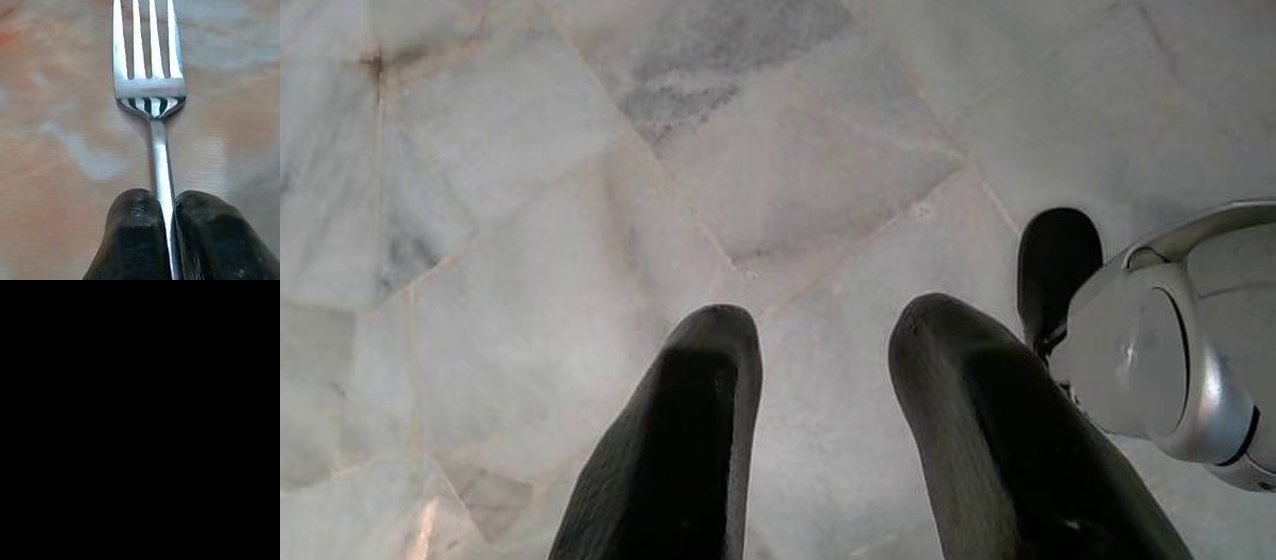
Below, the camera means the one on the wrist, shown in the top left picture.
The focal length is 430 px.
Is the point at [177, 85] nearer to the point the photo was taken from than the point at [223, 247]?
No.
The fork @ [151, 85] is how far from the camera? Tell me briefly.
In camera coordinates, the fork @ [151, 85] has a depth of 14.5 centimetres.
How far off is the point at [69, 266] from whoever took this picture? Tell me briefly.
The camera is separated from the point at [69, 266] by 10.2 centimetres.
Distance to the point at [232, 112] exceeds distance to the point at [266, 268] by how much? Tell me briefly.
The extra depth of the point at [232, 112] over the point at [266, 268] is 7.0 centimetres.
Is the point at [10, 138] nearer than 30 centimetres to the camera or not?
Yes.
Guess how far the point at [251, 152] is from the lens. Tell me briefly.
The camera sees the point at [251, 152] at a depth of 12.7 centimetres.
